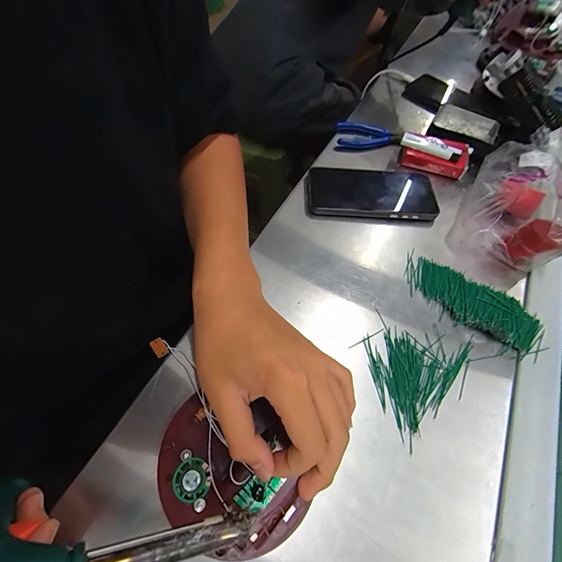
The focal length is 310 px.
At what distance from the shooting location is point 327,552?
222mm

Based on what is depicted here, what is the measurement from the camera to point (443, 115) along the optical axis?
50.8 centimetres

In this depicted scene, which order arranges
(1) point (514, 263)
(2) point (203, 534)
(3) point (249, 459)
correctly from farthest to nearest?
(1) point (514, 263) → (3) point (249, 459) → (2) point (203, 534)

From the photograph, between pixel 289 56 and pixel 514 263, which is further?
pixel 289 56

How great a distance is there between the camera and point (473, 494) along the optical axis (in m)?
0.249

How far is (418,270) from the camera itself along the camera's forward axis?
1.161 ft

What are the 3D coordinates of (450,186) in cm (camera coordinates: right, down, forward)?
(23.8, -13.3, 43.4)

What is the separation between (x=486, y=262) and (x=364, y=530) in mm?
325

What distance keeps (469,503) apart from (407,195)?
325mm

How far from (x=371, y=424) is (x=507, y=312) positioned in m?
0.188

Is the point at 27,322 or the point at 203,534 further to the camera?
the point at 27,322

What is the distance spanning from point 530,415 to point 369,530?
17.8 centimetres

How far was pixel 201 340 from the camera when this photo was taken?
221 millimetres

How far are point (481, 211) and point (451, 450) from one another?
26.1 centimetres

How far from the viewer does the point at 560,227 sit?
1.053 feet

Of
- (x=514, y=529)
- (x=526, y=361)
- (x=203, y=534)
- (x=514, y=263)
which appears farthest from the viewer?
(x=514, y=263)

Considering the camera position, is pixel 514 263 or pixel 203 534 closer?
pixel 203 534

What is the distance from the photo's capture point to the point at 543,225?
0.335 meters

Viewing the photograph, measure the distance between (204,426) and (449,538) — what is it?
8.07 inches

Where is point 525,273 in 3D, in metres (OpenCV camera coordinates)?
(0.286, -0.009, 0.363)

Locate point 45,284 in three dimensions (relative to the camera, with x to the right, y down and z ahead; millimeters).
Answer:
(-244, 4, 321)

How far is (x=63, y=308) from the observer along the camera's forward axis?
0.325 m

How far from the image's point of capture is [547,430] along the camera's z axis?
10.63 inches
